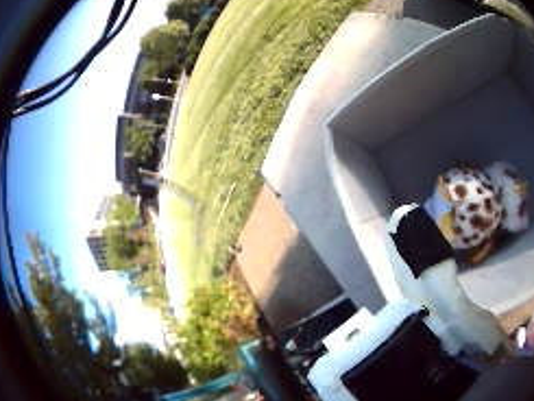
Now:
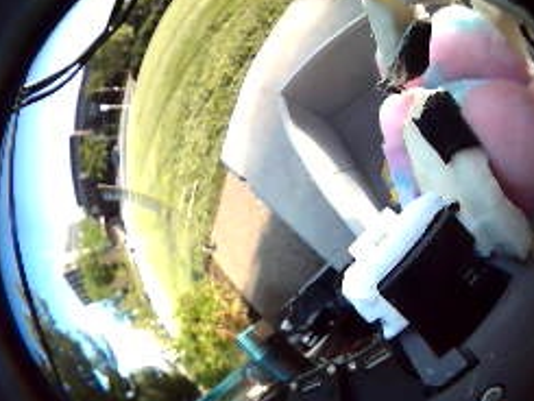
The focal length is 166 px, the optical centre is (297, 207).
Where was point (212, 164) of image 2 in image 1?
[252, 171]
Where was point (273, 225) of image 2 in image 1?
[300, 242]
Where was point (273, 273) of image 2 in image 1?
[291, 288]
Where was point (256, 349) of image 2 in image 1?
[254, 362]
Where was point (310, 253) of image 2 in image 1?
[330, 279]
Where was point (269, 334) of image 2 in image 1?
[271, 348]
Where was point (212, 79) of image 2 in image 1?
[262, 88]
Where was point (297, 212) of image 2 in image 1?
[326, 240]
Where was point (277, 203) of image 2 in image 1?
[307, 227]
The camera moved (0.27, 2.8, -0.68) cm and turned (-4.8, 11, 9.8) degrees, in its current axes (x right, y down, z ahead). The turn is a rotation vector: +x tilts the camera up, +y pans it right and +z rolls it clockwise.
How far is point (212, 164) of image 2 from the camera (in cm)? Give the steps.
Match in image 1: (252, 171)
Lens distortion: too large to triangulate
Depth by eye ≈ 144.2 cm
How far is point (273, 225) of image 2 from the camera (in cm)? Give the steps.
Match in image 1: (300, 242)
Lens distortion: small
Without the rotation = (300, 242) rotated by (4.8, -11, -9.8) degrees = (273, 230)
Disparity in y = 230 − 225 = 5 px, too small to triangulate
Depth by eye ≈ 121.0 cm
